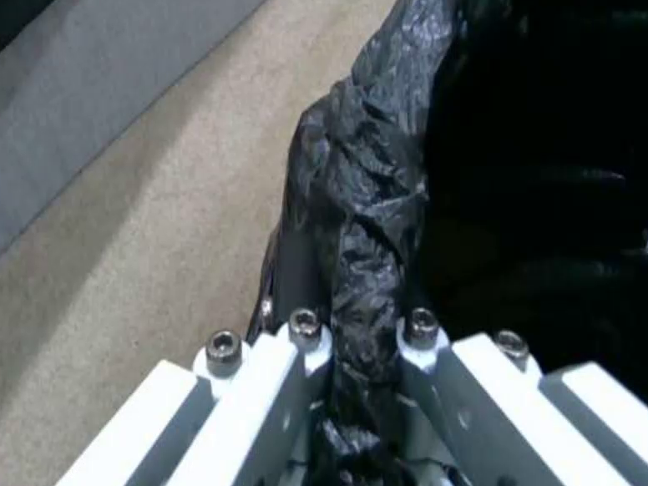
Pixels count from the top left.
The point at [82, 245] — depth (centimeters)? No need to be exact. 48 cm from the camera.
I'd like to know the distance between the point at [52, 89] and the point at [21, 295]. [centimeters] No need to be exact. Somewhere around 18 cm.
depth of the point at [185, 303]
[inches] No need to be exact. It's roughly 18 in from the lens.
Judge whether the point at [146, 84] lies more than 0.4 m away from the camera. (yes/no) Yes.
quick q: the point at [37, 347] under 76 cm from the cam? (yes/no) Yes.
